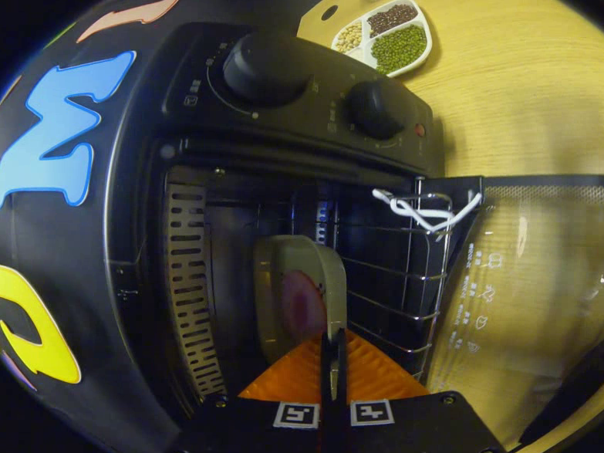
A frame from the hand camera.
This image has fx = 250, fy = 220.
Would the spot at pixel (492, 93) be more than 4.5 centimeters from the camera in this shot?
Yep

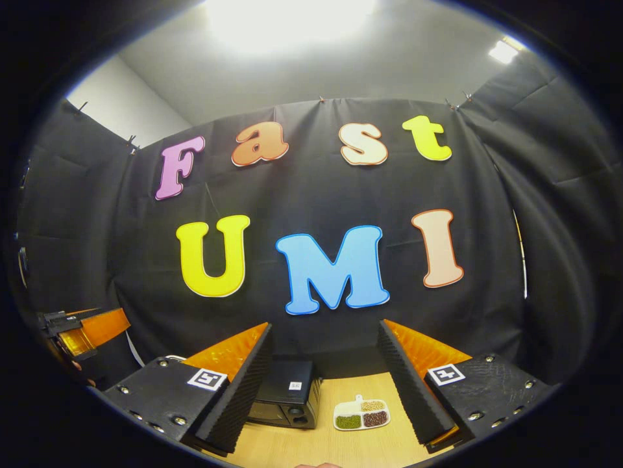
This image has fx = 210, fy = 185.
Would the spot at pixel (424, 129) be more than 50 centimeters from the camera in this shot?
Yep

